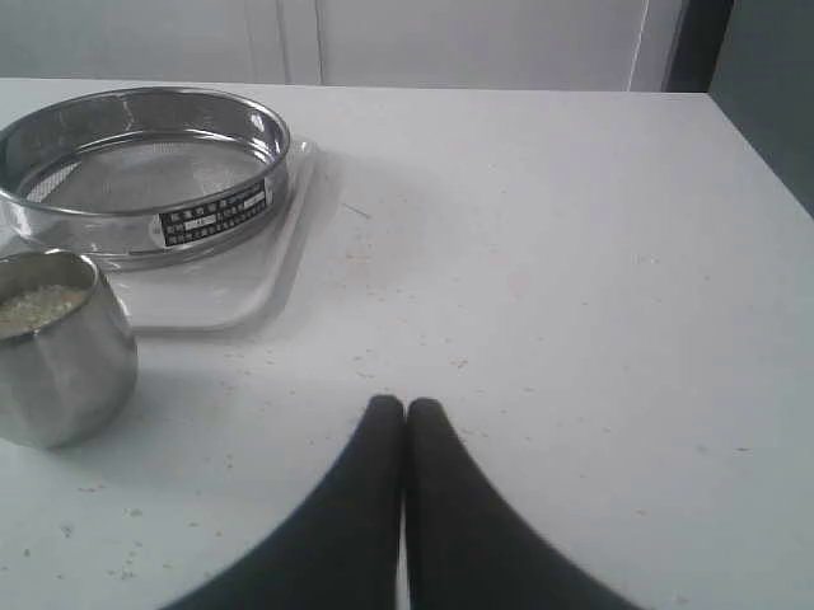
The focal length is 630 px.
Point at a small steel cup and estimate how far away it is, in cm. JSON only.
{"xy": [56, 348], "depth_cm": 27.5}
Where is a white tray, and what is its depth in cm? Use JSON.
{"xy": [243, 286], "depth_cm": 41.5}
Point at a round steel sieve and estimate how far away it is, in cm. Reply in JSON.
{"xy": [139, 173], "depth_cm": 52.0}
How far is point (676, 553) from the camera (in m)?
0.27
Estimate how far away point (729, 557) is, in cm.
26.4
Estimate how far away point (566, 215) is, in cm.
48.2
